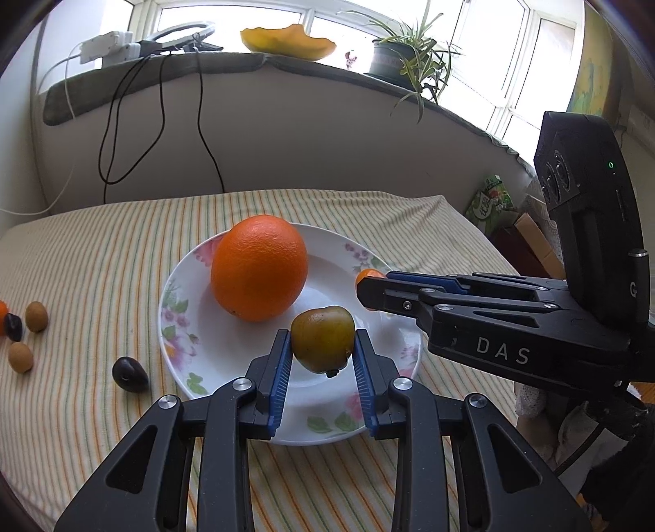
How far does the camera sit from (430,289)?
0.12 meters

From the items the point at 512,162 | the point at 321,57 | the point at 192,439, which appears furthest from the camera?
the point at 512,162

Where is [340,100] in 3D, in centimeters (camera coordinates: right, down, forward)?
(3.4, -31.5, 38.2)

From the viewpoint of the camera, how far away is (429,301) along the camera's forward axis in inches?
4.18

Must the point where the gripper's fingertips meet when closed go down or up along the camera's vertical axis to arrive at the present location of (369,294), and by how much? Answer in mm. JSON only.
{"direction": "up", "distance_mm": 22}

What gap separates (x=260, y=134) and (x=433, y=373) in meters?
0.43

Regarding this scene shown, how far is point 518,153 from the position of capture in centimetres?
61.3

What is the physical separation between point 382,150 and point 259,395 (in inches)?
21.33

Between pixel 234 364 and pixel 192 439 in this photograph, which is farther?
pixel 234 364

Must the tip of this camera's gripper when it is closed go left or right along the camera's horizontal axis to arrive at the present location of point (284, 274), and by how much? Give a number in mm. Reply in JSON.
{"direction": "left", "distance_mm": 22}

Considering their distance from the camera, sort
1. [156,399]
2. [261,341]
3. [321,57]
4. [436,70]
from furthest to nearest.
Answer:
[321,57] → [436,70] → [261,341] → [156,399]

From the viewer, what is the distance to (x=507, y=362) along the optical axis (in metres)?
0.06

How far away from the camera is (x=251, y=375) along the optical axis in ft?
0.28

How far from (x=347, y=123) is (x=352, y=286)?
36.9 centimetres

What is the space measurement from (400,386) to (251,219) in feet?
0.43

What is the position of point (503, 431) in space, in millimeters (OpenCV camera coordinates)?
(53, 46, 48)

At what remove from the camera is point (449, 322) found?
0.262ft

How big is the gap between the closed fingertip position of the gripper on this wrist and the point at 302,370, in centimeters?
4.0

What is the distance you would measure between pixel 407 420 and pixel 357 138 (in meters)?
0.50

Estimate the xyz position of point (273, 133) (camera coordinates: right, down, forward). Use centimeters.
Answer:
(-8.6, -24.5, 38.9)

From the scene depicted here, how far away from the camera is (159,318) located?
12.4cm

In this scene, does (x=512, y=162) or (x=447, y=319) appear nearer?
(x=447, y=319)

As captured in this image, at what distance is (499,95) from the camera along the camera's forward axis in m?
1.17

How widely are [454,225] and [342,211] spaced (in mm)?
201

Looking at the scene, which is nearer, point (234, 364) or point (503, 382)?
point (234, 364)

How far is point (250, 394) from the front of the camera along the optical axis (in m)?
0.07

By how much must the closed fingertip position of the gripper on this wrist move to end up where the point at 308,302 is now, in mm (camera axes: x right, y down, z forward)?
(-11, -11, 68)
